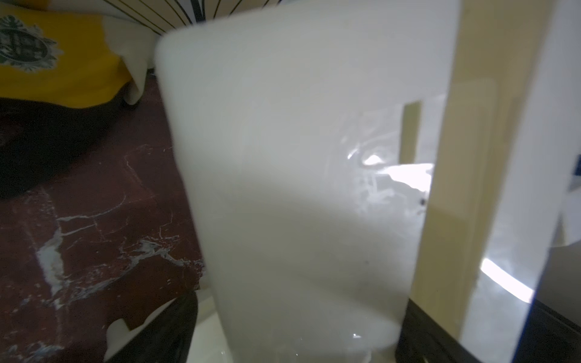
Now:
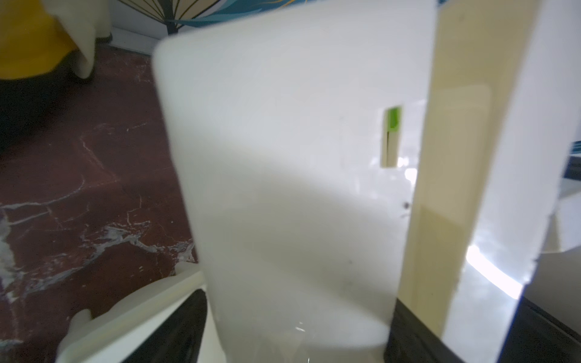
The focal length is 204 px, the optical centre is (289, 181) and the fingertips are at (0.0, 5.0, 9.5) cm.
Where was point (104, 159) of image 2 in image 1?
[143, 177]
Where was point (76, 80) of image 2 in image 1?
[125, 106]
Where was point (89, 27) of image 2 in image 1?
[143, 62]
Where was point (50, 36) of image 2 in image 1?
[112, 73]
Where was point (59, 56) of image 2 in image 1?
[117, 88]
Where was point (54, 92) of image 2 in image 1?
[108, 118]
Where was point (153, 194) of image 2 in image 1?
[183, 210]
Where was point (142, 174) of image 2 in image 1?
[174, 190]
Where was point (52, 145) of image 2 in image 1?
[102, 164]
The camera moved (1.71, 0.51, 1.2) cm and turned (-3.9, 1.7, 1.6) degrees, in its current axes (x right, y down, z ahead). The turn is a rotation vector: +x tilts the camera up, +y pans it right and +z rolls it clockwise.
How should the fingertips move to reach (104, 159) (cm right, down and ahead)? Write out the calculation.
Same point in image 1: (143, 177)
Lens distortion: small
With the camera's turn undone = (143, 177) rotated by (3.9, -1.7, -1.6) degrees = (133, 167)
Shift in x = 133 - 104 = 29 px
Pixels from centre = 133 - 289 = -156 px
Depth = (focal length * move right - pixels from centre * move ahead) / shift = (204 * 1.71 - (-156) * 1.2) / 29 = (348.84 - (-187.2)) / 29 = 536.04 / 29 = 18.5 cm
Right of the camera: about -16.8 cm
Down from the camera: about -1.8 cm
From the fingertips = (right, down, depth) - fingertips = (-16.8, -1.8, 18.5) - (0.0, 5.0, 9.5) = (-16.8, -6.8, 9.0) cm
Between the fingers? no
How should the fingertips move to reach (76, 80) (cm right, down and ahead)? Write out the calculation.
Same point in image 1: (125, 106)
Lens distortion: small
With the camera's turn undone = (125, 106) rotated by (3.9, -1.7, -1.6) degrees = (108, 93)
Shift in x = 108 - 76 = 32 px
Pixels from centre = 108 - 289 = -181 px
Depth = (focal length * move right - pixels from centre * move ahead) / shift = (204 * 1.71 - (-181) * 1.2) / 32 = (348.84 - (-217.2)) / 32 = 566.04 / 32 = 17.7 cm
Right of the camera: about -18.6 cm
Down from the camera: about -8.3 cm
From the fingertips = (right, down, depth) - fingertips = (-18.6, -8.3, 17.7) - (0.0, 5.0, 9.5) = (-18.6, -13.3, 8.2) cm
Between the fingers? no
